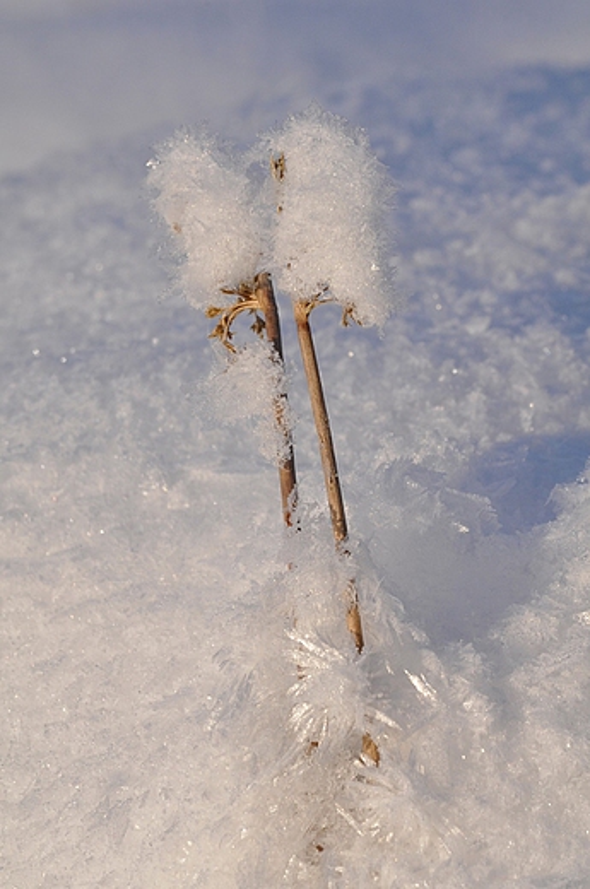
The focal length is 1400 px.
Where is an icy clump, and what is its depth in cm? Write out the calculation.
Pixel: (332, 214)
Endpoints: (306, 111), (359, 322)
Apparent size = √((359 − 306)² + (322 − 111)²) = 218 px
True size ≈ 3.1 cm
Distance from the camera = focal length × true size / apparent size = 1400 × 3.1 / 218 = 19.9 cm
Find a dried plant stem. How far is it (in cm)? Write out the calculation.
Pixel: (325, 455)
Endpoints: (301, 301), (359, 650)
Apparent size = √((359 − 301)² + (650 − 301)²) = 354 px
True size ≈ 5.1 cm
Distance from the camera = focal length × true size / apparent size = 1400 × 5.1 / 354 = 20.2 cm
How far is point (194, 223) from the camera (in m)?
0.204
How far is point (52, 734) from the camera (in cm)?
25.2
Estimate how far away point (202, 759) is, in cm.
22.5
